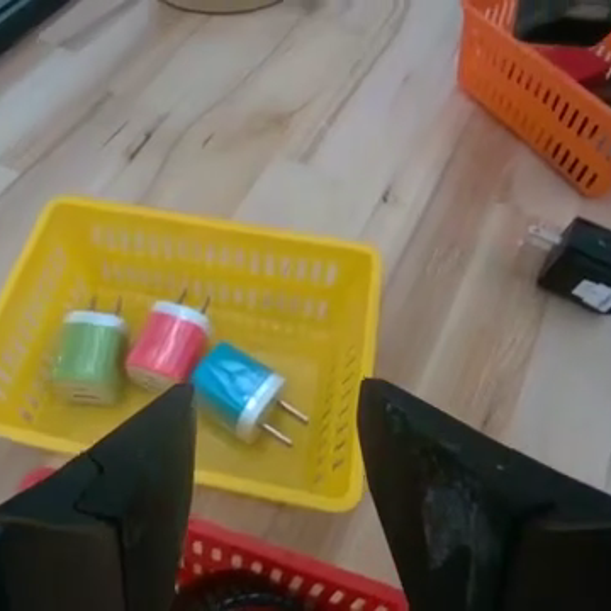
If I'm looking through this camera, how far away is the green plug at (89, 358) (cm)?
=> That's 23.8 cm.
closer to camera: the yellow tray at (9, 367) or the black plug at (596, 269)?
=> The yellow tray is closest.
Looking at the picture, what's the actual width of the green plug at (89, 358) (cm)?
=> I'd estimate 2.9 cm.
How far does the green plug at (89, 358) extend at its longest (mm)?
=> I'd guess 42 mm.
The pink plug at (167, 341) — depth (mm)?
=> 243 mm.
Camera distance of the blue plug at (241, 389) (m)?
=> I'd estimate 0.231 m.
